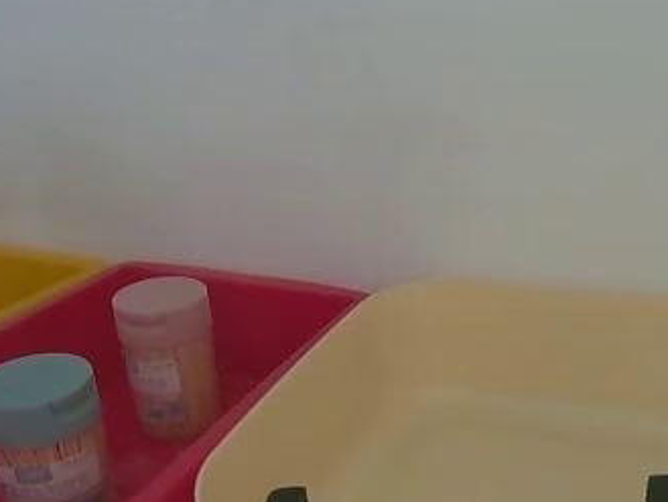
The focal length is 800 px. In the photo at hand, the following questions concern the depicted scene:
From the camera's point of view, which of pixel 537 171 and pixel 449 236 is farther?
pixel 449 236

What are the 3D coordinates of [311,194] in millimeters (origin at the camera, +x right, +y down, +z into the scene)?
(-12, -33, 492)

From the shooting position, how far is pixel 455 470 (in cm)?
41.2

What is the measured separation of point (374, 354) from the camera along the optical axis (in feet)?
1.459

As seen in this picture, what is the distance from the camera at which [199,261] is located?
545 millimetres

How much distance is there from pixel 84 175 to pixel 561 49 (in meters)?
0.325

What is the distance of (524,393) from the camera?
0.456m

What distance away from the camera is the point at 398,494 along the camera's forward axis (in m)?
0.397

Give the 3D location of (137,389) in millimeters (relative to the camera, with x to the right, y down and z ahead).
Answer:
(-106, 76, 450)

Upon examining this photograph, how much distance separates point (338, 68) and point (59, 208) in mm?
237

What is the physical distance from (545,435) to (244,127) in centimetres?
25.2

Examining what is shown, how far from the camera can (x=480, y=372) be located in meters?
0.465

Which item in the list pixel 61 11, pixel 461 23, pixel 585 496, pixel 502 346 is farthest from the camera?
pixel 61 11

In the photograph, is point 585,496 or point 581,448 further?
point 581,448

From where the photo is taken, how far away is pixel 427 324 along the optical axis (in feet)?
1.517

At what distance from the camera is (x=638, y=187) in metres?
0.403

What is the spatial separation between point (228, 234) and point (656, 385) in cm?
28.1

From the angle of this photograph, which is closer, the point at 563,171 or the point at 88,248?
the point at 563,171

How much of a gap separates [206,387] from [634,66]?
283mm

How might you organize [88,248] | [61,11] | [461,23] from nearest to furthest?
[461,23]
[61,11]
[88,248]

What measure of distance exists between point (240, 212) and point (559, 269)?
20.3 centimetres

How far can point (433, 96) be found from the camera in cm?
43.5

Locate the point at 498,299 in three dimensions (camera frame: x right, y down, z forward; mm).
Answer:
(94, 28, 448)
